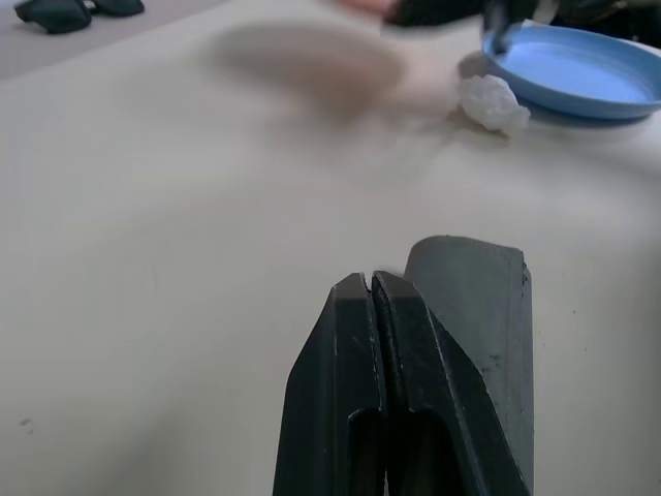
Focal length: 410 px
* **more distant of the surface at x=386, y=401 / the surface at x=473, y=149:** the surface at x=473, y=149
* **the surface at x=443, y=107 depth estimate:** 35.1 cm
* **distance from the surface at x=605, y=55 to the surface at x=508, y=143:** 24.7 cm
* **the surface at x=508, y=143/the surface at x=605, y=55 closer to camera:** the surface at x=508, y=143
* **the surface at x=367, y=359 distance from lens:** 6.4 cm
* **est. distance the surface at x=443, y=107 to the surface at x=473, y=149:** 6.2 cm
